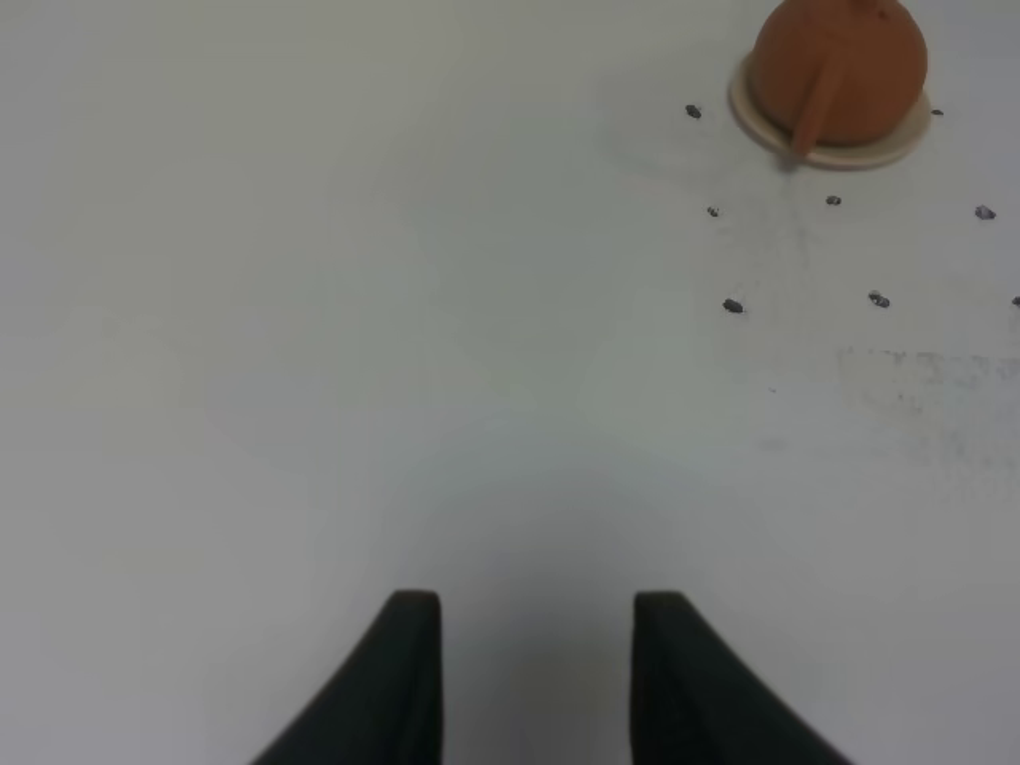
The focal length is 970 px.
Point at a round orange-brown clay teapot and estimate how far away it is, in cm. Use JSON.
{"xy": [837, 64], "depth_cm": 48.2}
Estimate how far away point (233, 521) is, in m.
0.382
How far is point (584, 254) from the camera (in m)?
0.472
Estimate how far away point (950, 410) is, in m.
0.422
